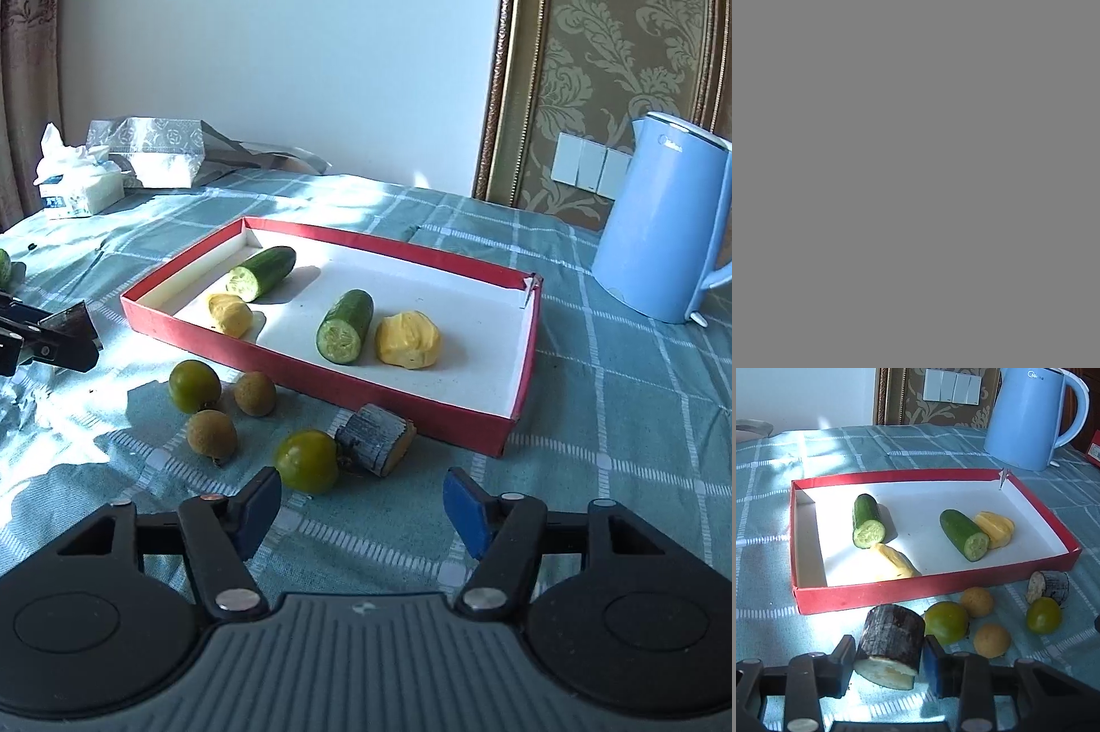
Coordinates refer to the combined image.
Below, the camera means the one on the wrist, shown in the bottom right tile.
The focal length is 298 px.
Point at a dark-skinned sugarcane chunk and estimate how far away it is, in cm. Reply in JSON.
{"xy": [892, 643], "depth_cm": 13.6}
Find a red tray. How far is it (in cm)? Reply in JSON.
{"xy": [920, 591], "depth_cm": 25.9}
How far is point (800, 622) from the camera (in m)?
0.238
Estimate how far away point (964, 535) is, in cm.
29.7
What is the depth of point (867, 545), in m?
0.304
